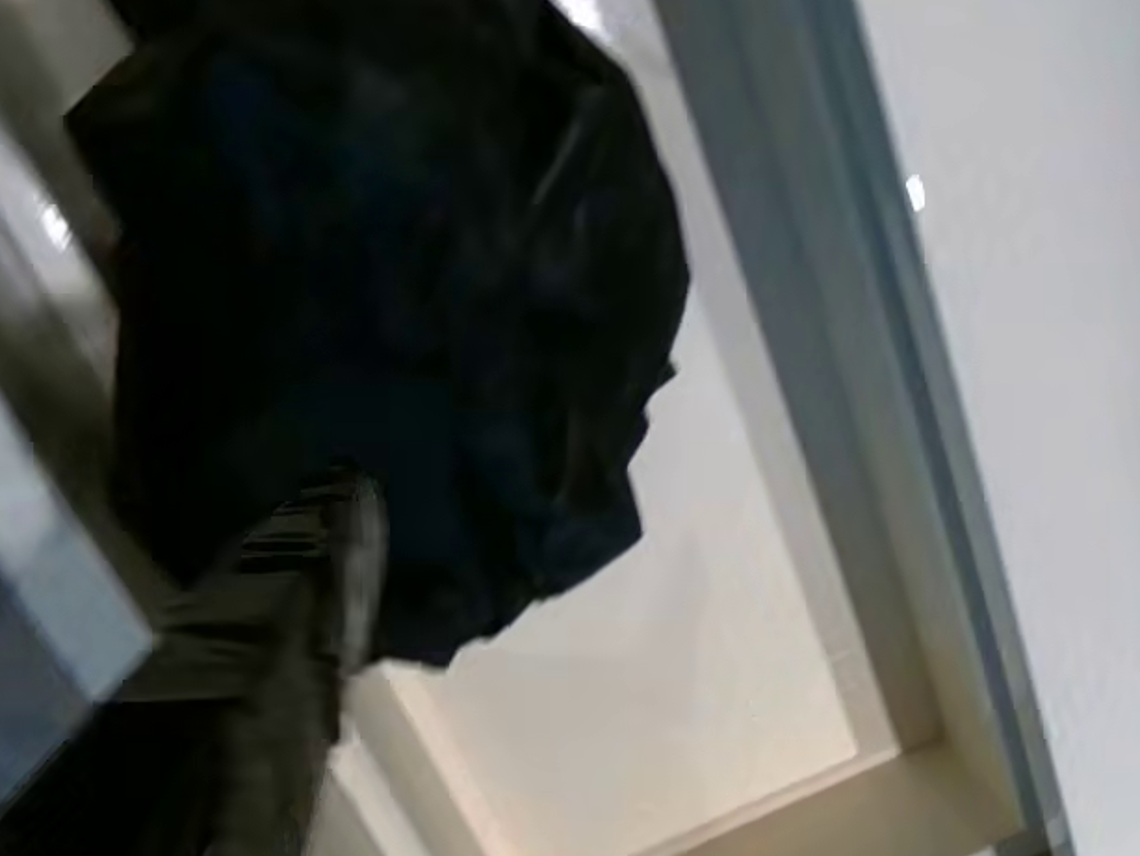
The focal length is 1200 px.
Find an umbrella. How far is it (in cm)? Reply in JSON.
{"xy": [390, 260], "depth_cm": 25.9}
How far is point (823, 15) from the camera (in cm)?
26.0
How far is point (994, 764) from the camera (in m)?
0.42
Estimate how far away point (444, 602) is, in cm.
30.3
